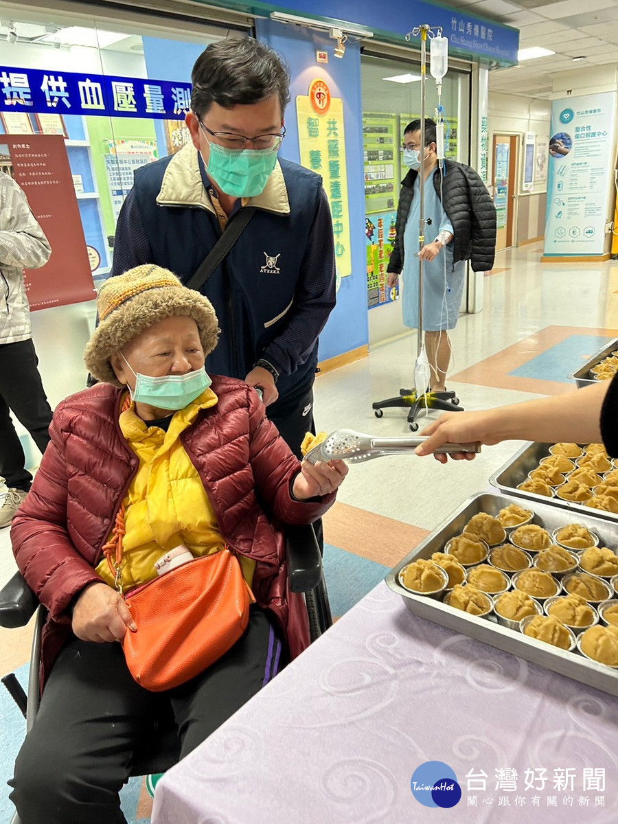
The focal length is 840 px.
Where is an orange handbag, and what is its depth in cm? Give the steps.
Pixel: (182, 616)
Opposite edges: (139, 682), (225, 548)
Apparent size = √((225 − 139)² + (682 − 548)²) = 159 px
True size ≈ 25.2 cm
Distance from the camera = focal length × true size / apparent size = 840 × 25.2 / 159 = 133.1 cm
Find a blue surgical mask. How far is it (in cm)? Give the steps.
Pixel: (169, 388)
Opposite edges: (129, 390), (209, 384)
Apparent size = √((209 − 129)² + (390 − 384)²) = 80 px
True size ≈ 13.9 cm
Distance from the camera = focal length × true size / apparent size = 840 × 13.9 / 80 = 145.9 cm
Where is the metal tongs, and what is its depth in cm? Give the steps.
Pixel: (372, 448)
Opposite edges: (310, 449), (479, 444)
Apparent size = √((479 − 310)² + (449 − 444)²) = 169 px
True size ≈ 25.5 cm
Distance from the camera = focal length × true size / apparent size = 840 × 25.5 / 169 = 126.7 cm
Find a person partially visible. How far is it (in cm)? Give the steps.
Pixel: (269, 244)
Opposite edges: (210, 44), (299, 456)
Apparent size = √((299 − 210)² + (456 − 44)²) = 422 px
True size ≈ 85.2 cm
Distance from the camera = focal length × true size / apparent size = 840 × 85.2 / 422 = 169.6 cm
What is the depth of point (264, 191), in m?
1.681
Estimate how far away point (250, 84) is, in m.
1.480
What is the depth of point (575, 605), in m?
1.188
